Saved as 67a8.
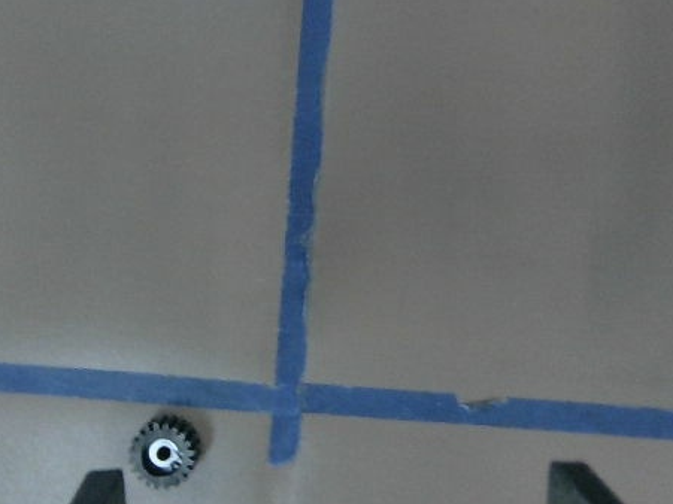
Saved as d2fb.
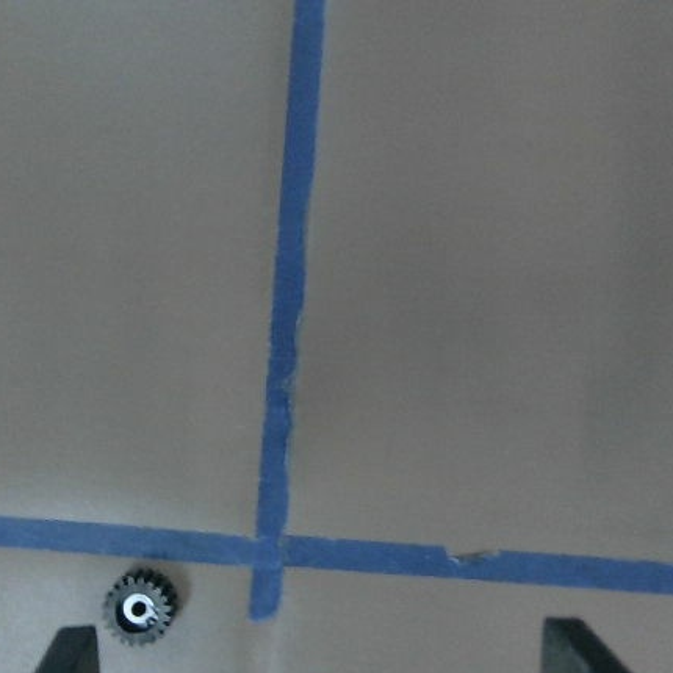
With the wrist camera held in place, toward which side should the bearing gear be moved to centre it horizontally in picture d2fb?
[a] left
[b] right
b
